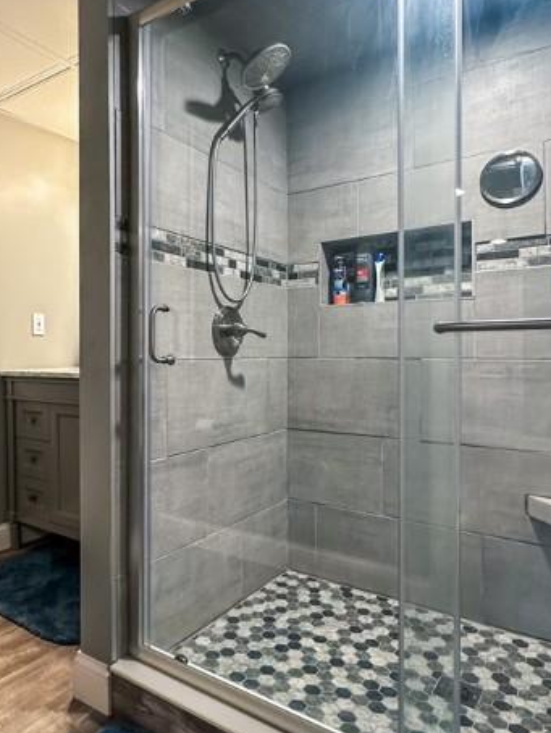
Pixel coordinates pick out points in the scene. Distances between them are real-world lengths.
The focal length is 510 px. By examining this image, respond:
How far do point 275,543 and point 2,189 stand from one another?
2.14 m

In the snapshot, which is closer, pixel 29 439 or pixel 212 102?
pixel 212 102

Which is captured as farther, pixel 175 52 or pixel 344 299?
pixel 344 299

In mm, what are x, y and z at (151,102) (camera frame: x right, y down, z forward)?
(-381, -796, 1513)

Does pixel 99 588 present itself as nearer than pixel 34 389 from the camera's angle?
Yes

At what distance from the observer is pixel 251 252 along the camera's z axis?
2045 millimetres

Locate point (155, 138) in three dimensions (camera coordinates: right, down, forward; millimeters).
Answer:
(-375, -705, 1550)

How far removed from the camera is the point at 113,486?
1414 mm

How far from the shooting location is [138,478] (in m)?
1.45

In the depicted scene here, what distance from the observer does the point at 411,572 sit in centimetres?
123

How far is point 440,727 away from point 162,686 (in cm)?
68

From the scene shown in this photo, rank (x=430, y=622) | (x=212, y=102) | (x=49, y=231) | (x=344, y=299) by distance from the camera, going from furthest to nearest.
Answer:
(x=49, y=231)
(x=344, y=299)
(x=212, y=102)
(x=430, y=622)

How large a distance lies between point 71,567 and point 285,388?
4.23ft

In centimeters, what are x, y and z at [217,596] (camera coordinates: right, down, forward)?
(-22, 83, 184)

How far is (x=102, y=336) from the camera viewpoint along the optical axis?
55.5 inches

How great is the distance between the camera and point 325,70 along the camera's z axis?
204 centimetres

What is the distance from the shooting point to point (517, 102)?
5.95 ft

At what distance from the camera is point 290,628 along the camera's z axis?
1.78 m

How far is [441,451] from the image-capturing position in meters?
1.27

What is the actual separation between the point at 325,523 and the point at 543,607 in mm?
799

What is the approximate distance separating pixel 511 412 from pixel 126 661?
147cm

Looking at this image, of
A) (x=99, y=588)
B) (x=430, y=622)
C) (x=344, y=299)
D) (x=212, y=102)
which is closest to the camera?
(x=430, y=622)

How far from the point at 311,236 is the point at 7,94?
5.15 feet
